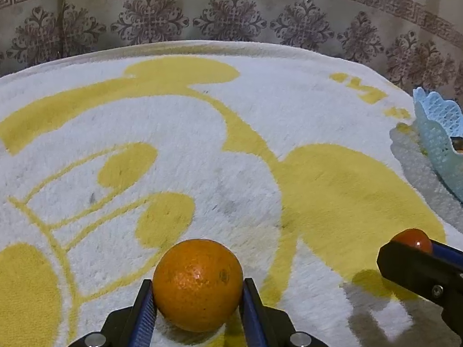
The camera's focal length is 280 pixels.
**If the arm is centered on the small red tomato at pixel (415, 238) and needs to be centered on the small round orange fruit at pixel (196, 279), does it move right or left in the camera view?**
Left

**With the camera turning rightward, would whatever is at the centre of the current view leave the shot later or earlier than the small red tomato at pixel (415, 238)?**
Earlier

